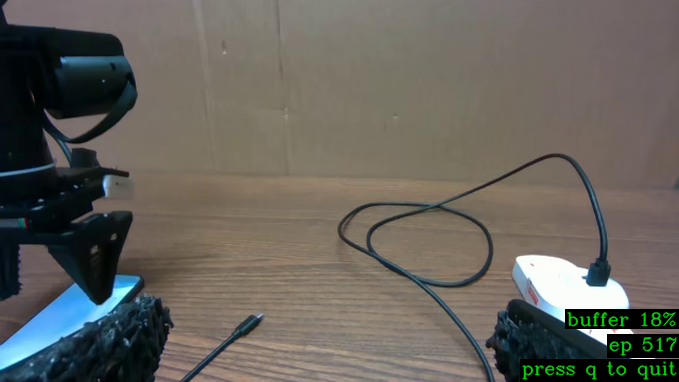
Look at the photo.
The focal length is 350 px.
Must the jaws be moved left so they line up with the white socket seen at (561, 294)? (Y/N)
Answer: N
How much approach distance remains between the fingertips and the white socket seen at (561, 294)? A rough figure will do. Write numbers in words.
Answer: Sixteen centimetres
